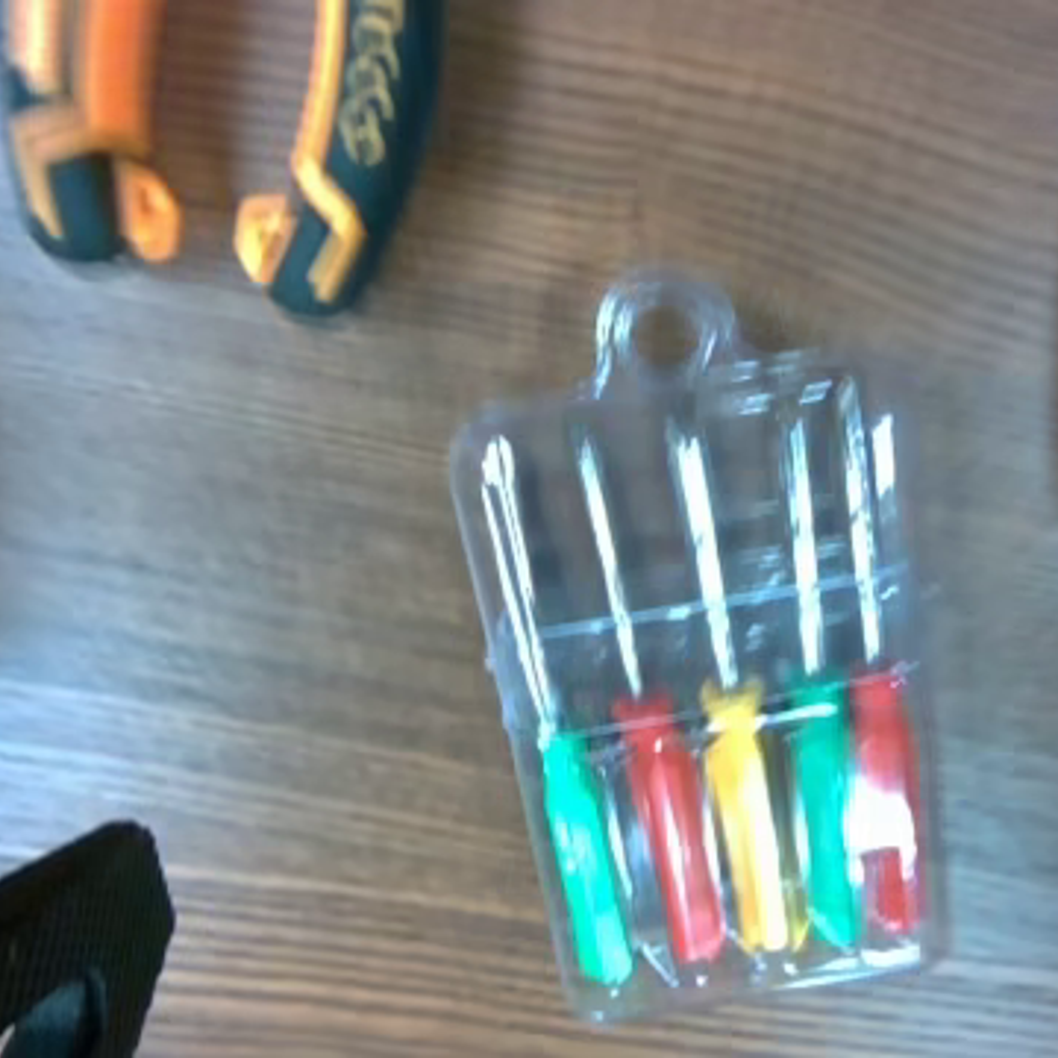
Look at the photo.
[request] The case width in centimeters?
[reply] 7.7
[request] Compute the depth of the red handle located at (668, 792) in camera coordinates. I need it in centimeters.
[reply] 17.8
[request] What's the as-the-crow-flies distance from the case located at (680, 509) to the red handle located at (668, 792) in centimeters?
[reply] 5.4
